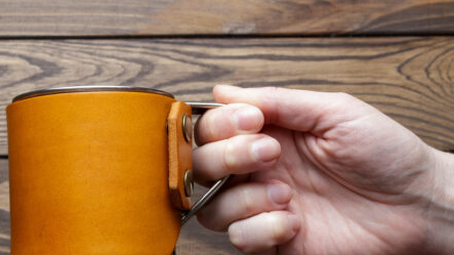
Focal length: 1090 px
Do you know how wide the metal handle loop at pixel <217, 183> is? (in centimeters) Something like 2.9 centimetres.
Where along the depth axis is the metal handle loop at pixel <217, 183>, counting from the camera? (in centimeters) That's 56.4 centimetres.
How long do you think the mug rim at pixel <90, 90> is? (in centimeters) Roughly 7.5 centimetres.
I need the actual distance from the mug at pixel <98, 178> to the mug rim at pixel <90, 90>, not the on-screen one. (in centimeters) 4.2 centimetres
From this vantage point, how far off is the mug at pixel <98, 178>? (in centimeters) Close to 50.8 centimetres.
